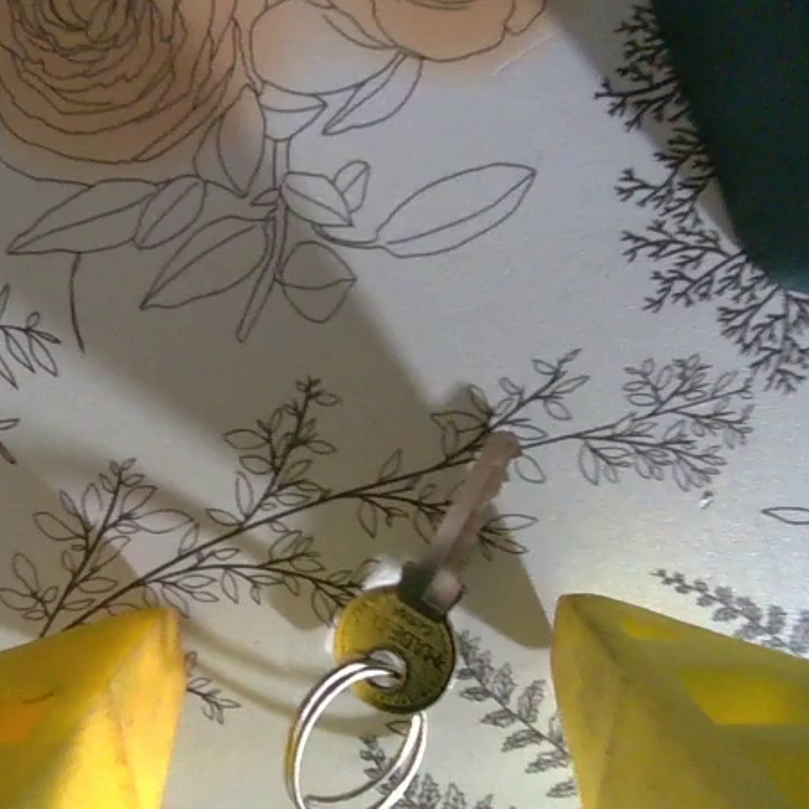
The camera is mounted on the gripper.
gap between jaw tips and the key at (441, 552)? About 1.5 cm straight-line.
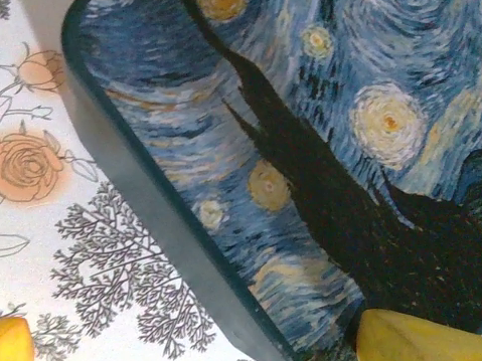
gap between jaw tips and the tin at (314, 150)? About 5.4 cm straight-line.
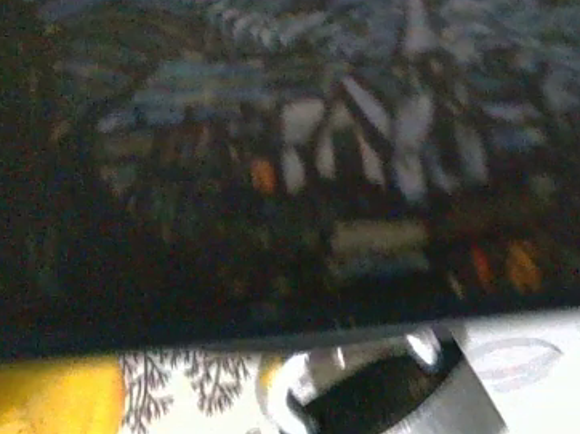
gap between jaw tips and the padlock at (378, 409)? About 0.8 cm straight-line.
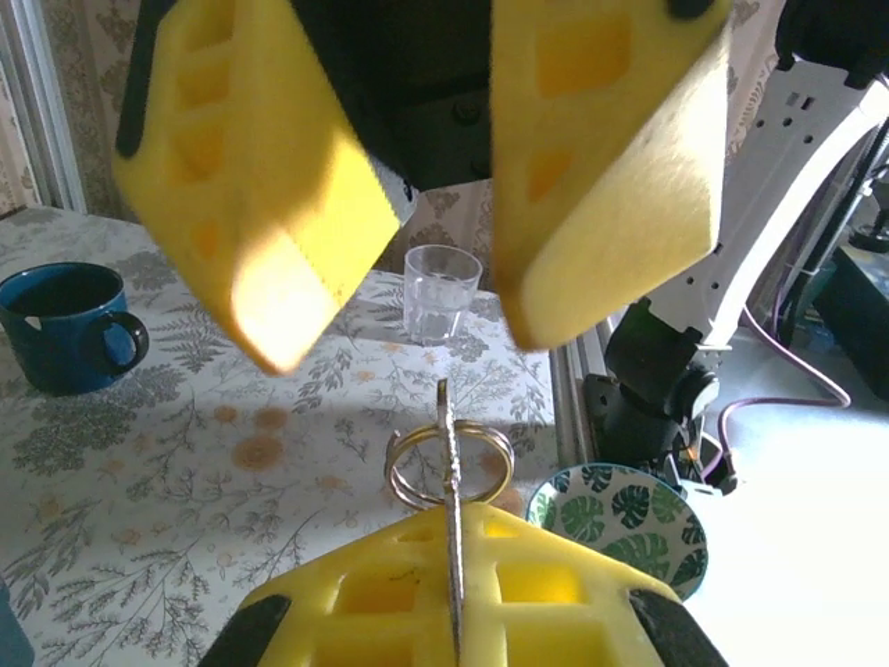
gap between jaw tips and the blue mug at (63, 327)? About 44.3 cm straight-line.
